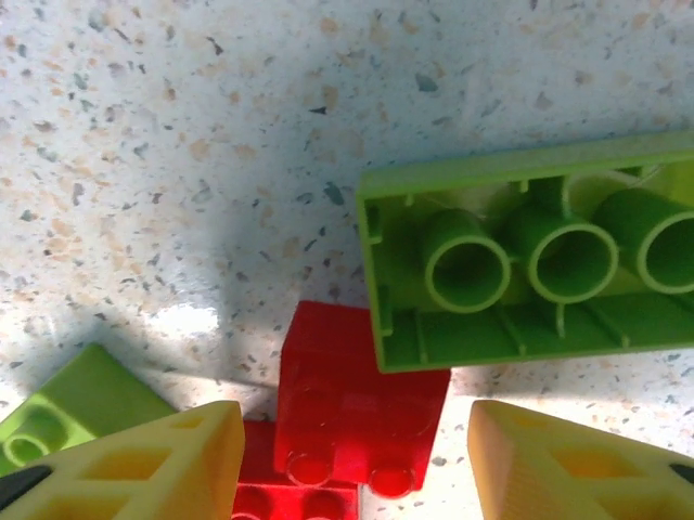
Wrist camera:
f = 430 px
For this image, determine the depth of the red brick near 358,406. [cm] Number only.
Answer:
7.7
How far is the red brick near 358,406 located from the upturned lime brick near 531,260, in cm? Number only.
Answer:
3.9
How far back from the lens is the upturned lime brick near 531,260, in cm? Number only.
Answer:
6.5
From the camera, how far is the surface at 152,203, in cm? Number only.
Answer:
8.8
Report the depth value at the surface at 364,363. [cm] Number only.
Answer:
7.7
